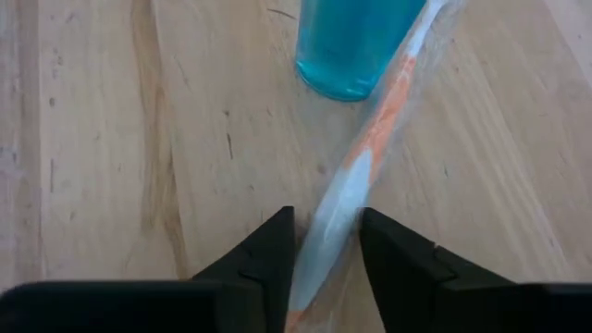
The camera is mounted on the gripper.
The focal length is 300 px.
Question: Tell me the distance from the viewpoint to point [215, 289]. Measure in cm.
Answer: 3.5 centimeters.

Question: Check: point [532, 216] nearer than 4.4 centimeters to camera? Return a boolean.
Answer: False

Question: How far is point [227, 217] from me, looking through this camera? Measure in cm.
Answer: 7.6 centimeters.

Question: From this vantage point, how far off is point [267, 199]? Measure in cm.
Answer: 8.0 centimeters.

Question: Which sits in front relative to the camera, point [578, 57] or point [425, 231]?
Answer: Point [425, 231].

Question: i need the depth for point [561, 265]
Measure in cm.
Answer: 9.1 centimeters.

